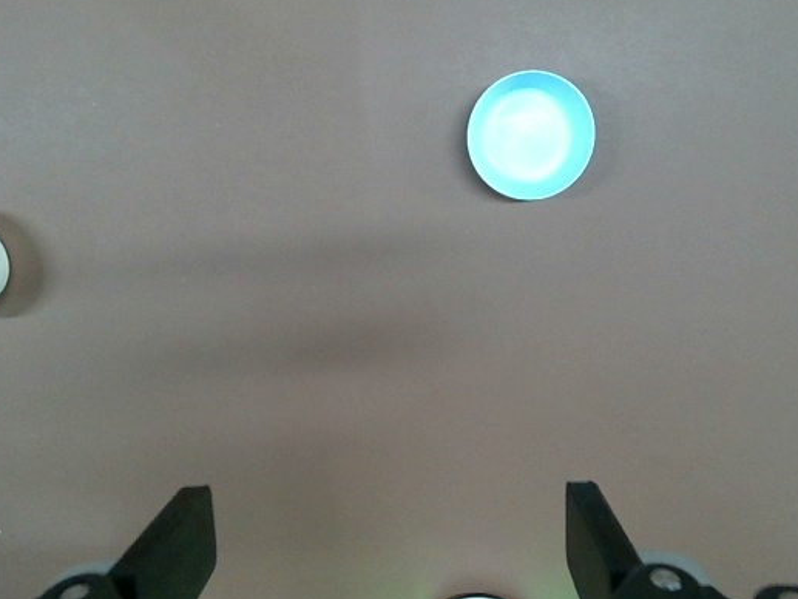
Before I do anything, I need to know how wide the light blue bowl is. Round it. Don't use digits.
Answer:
twelve centimetres
